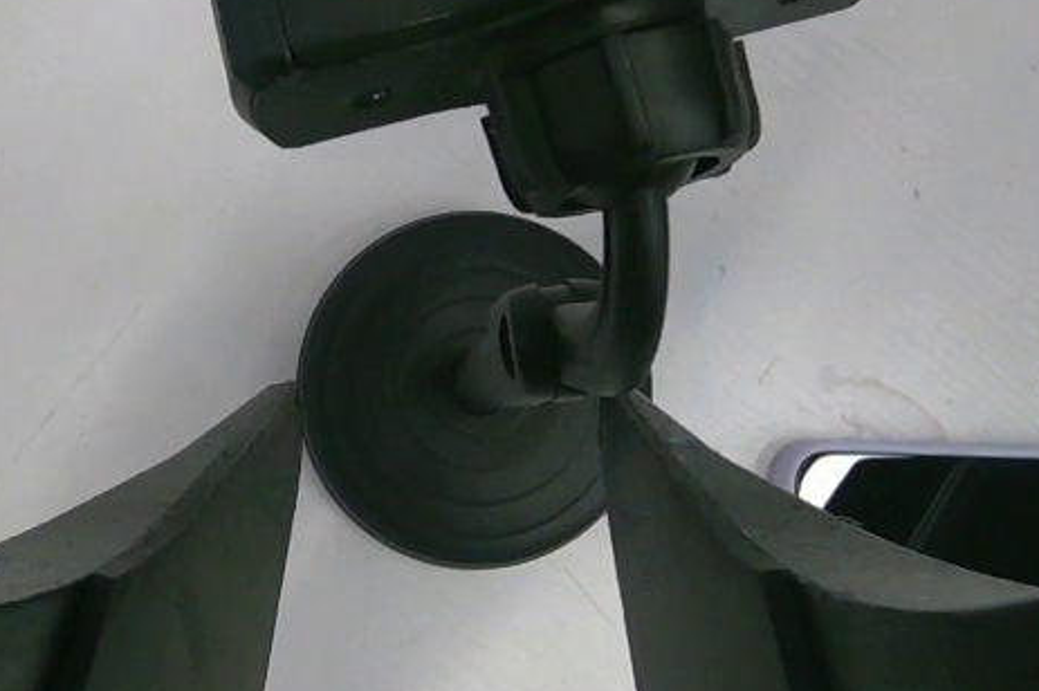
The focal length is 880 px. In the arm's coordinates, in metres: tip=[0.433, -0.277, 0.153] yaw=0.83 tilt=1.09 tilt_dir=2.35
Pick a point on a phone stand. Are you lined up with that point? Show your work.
Phone stand: pixel (409, 481)
Going straight down, the gripper lands at: (417, 439)
Offset right in the image ≈ -0.002 m
Offset up in the image ≈ -0.013 m
Image right, in the arm's axes = (cos(yaw), sin(yaw)) = (cos(0.83), sin(0.83)) = (0.675, 0.738)
Image up, in the arm's axes = (-sin(yaw), cos(yaw)) = (-0.738, 0.675)
Move = offset right * image right + offset up * image up = -0.002 * (0.675, 0.738) + (-0.013) * (-0.738, 0.675) = (0.008, -0.010) m
Target = tip + move = (0.433, -0.277) + (0.008, -0.010) = (0.441, -0.287) m
Length of the move = sqrt(0.008^2 + (-0.010)^2) = 0.013 m
Lined up (within 0.02 m)? 0.013 < 0.02, so yes
